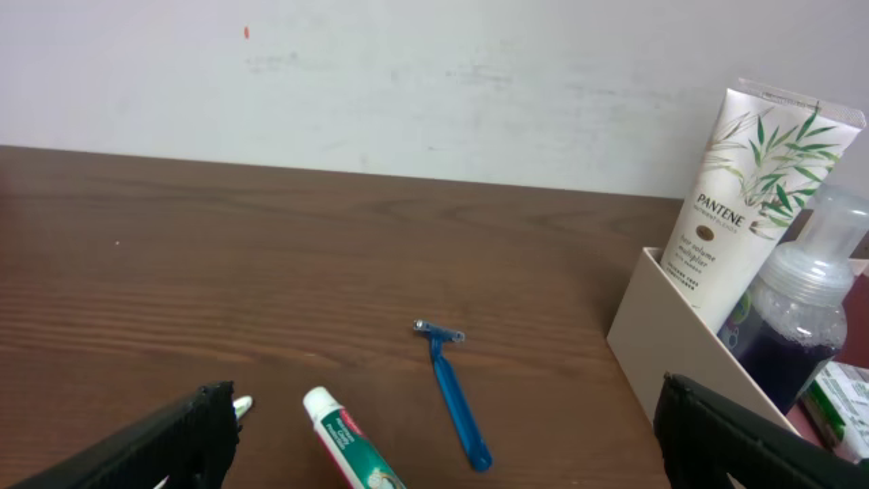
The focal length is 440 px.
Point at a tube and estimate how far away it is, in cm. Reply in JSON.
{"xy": [782, 133], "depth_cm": 23.1}
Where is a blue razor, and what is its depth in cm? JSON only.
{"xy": [439, 334], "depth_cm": 34.9}
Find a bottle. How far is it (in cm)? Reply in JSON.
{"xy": [782, 333], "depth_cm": 25.5}
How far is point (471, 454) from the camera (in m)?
0.264
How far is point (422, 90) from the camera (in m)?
0.556
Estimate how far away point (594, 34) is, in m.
0.525
